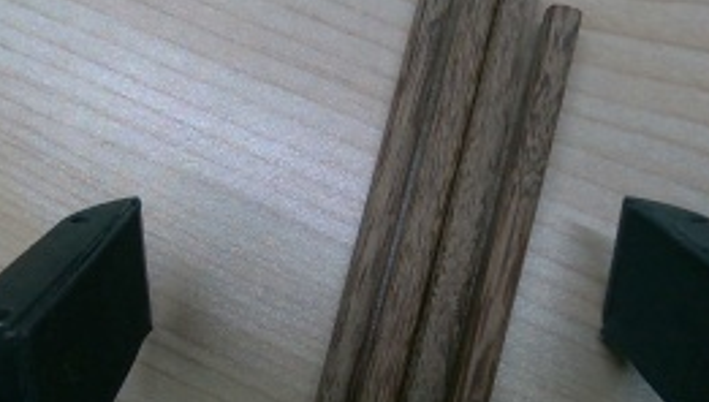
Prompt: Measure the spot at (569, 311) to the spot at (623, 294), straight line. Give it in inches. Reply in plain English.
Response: Taking depth into account, the spot at (569, 311) and the spot at (623, 294) are 0.8in apart.

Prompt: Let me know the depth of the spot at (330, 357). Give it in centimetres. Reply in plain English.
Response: The spot at (330, 357) appears at a camera distance of 10.1cm.

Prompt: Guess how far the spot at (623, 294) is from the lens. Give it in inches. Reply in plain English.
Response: In this image, the depth of the spot at (623, 294) is roughly 3.4in.

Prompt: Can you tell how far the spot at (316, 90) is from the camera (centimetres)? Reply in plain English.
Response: The camera sees the spot at (316, 90) at a depth of 11.6cm.

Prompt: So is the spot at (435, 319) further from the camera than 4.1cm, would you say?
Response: Yes

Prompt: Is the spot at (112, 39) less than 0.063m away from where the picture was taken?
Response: No

